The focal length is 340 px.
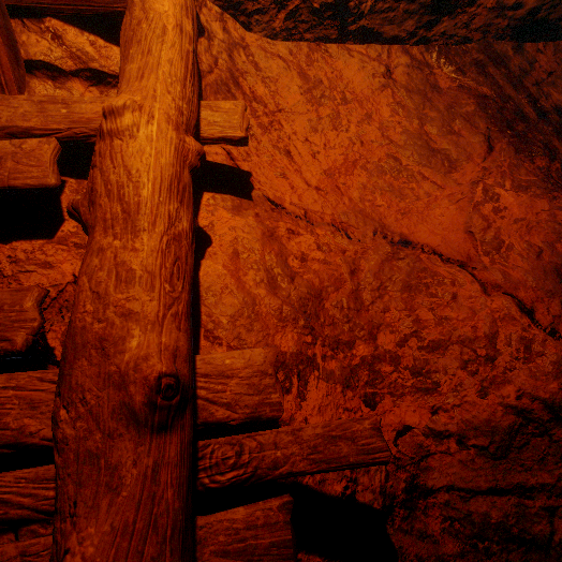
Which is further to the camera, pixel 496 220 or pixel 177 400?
pixel 496 220

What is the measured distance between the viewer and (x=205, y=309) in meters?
1.55

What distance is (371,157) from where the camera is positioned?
2.45 meters

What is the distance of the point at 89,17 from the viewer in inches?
72.8

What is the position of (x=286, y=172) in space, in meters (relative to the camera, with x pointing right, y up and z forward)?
(0.05, 0.74, 2.31)

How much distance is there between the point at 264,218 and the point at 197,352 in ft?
2.79

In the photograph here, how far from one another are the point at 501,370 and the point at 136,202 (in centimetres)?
185

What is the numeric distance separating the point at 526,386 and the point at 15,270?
2.53 m

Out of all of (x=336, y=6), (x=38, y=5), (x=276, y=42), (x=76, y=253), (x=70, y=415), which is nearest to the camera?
(x=70, y=415)

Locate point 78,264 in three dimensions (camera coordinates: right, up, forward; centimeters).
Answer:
(-93, 8, 165)

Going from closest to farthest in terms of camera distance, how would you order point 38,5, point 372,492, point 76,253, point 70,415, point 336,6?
point 70,415, point 372,492, point 76,253, point 38,5, point 336,6

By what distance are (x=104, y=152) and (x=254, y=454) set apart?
1.16 meters

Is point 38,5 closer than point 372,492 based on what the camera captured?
No

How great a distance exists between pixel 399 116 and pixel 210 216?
177 cm

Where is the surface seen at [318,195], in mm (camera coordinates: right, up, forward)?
(250, 566, 2255)

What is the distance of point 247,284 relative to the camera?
165 cm

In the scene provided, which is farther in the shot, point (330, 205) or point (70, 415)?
point (330, 205)

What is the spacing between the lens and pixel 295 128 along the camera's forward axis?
247cm

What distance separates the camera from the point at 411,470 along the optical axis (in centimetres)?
164

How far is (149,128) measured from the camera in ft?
4.26

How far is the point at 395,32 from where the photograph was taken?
8.82 ft

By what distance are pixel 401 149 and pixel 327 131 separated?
566mm

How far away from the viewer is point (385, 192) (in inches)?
91.9
